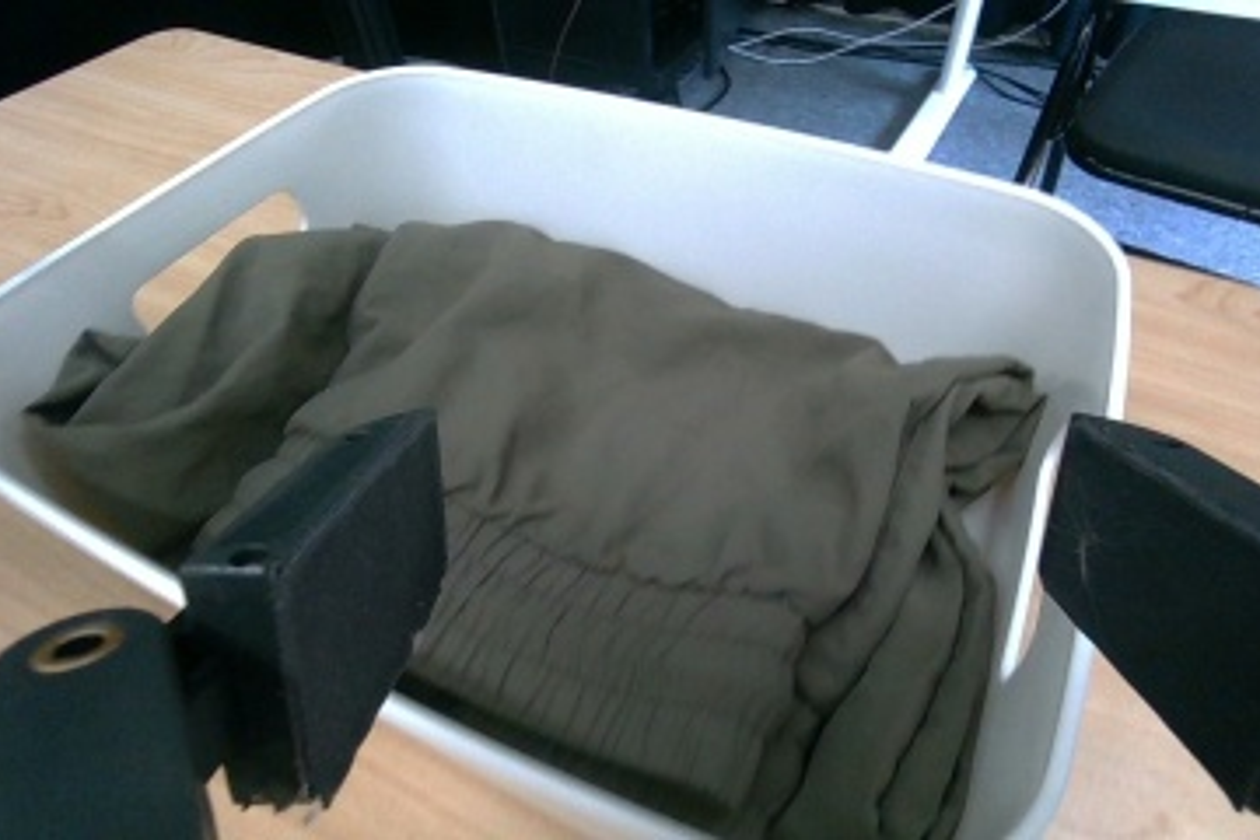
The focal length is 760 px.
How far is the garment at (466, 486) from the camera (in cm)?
20.4
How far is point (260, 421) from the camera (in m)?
0.230
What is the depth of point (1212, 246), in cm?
130.8
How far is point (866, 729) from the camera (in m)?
0.166
